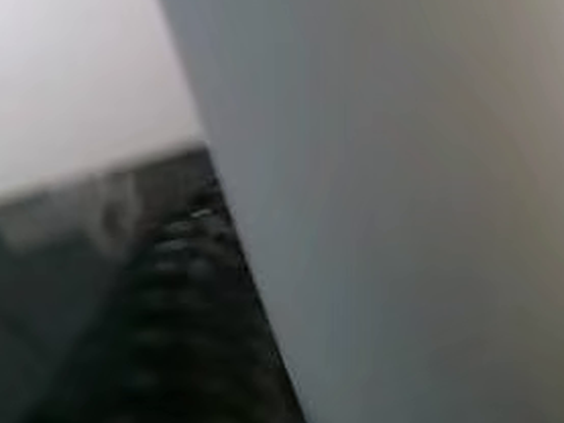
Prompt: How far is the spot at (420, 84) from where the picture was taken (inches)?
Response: 2.7 inches

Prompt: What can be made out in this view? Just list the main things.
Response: a smooth grey surface, a dark ridged shape, a pale whitish area

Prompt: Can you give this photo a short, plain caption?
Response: Blurry grey surface beside a dark ridged shape

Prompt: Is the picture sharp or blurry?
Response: Blurry

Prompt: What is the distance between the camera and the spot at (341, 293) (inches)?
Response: 2.9 inches

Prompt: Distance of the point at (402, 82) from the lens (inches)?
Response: 2.7 inches

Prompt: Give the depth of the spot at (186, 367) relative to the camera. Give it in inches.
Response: 3.1 inches

